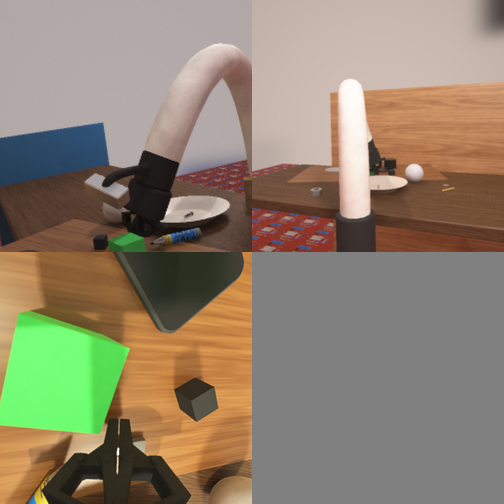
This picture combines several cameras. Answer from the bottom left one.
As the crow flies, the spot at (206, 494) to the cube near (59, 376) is 0.23 metres.
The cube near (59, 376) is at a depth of 0.07 metres.
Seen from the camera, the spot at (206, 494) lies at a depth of 0.22 metres.
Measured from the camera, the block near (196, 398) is 0.13 metres away.
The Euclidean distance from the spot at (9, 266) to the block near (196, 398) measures 0.13 metres.
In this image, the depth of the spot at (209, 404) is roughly 0.14 metres.
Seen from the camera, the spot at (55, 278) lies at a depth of 0.10 metres.
